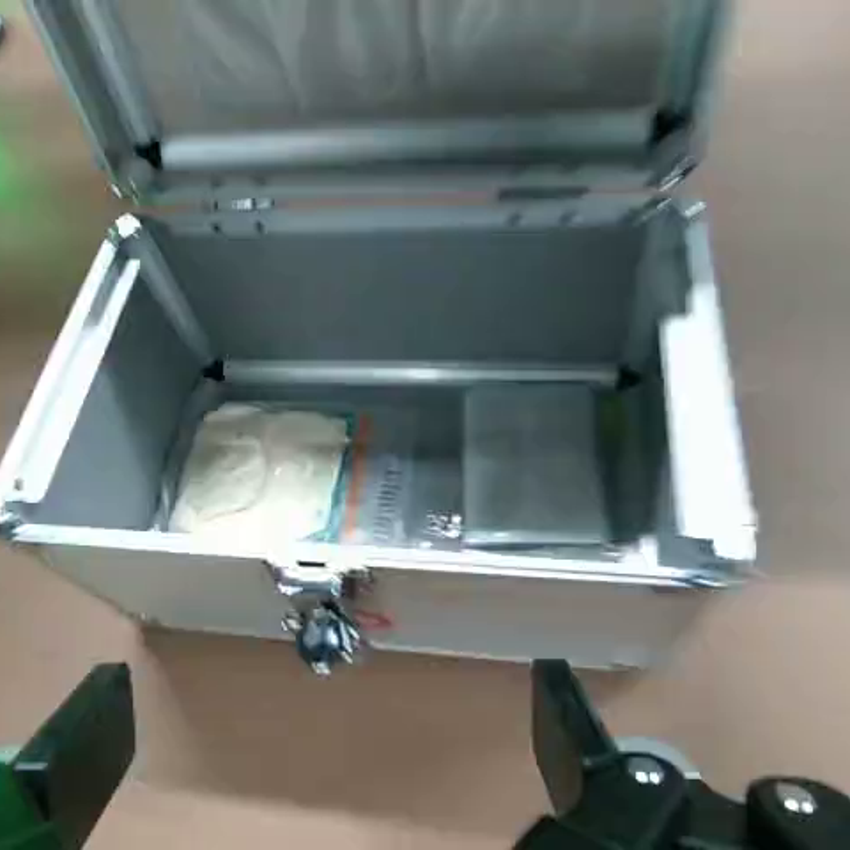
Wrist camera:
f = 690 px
Aligning the TCP with the open medical kit near 560,610 requires a shift to the right.
The axial distance from the jaws to the open medical kit near 560,610 is 69 mm.
